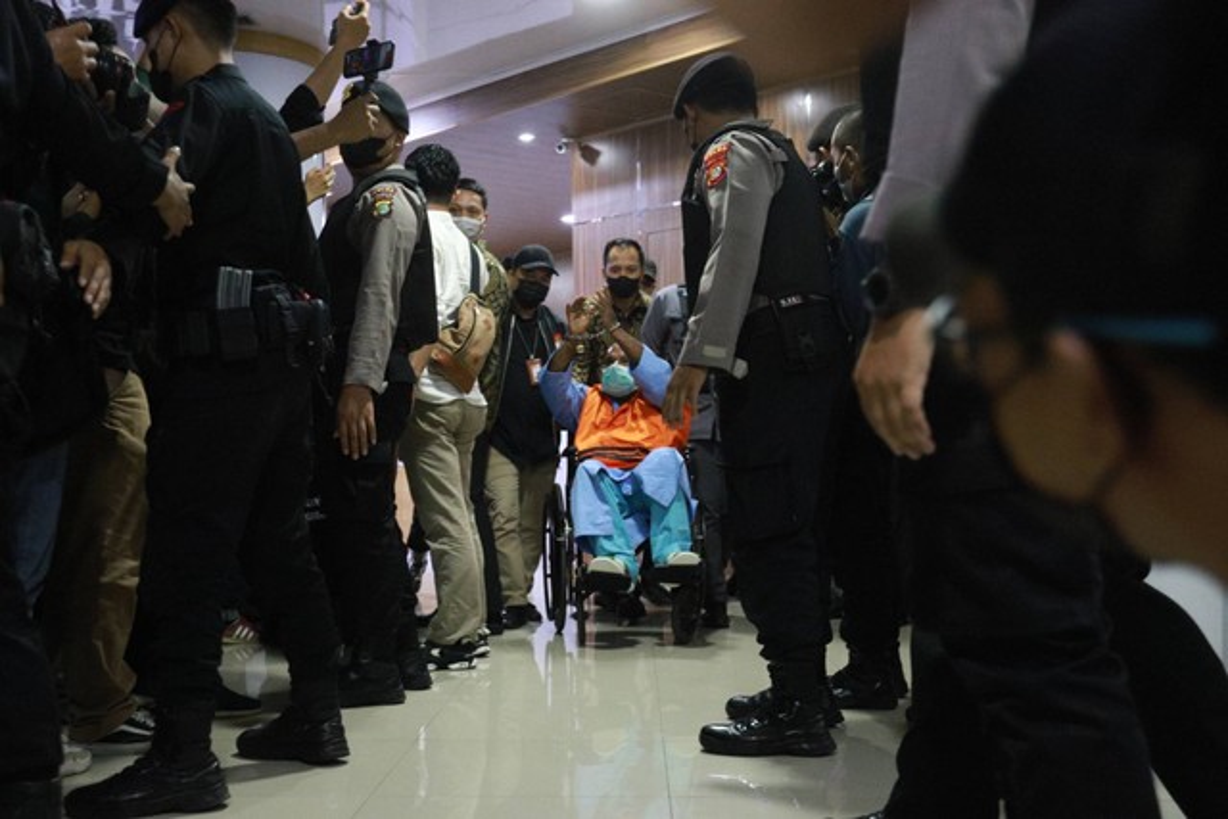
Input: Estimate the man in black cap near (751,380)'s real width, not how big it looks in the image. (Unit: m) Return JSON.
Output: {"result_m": 0.4}
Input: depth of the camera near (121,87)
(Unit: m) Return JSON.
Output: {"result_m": 3.7}
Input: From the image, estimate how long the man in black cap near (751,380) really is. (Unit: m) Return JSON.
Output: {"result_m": 1.7}
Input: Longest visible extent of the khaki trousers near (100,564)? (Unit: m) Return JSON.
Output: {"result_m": 0.9}
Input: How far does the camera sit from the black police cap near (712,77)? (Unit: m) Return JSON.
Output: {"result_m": 4.3}
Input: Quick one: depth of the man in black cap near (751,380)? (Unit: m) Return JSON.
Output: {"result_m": 4.0}
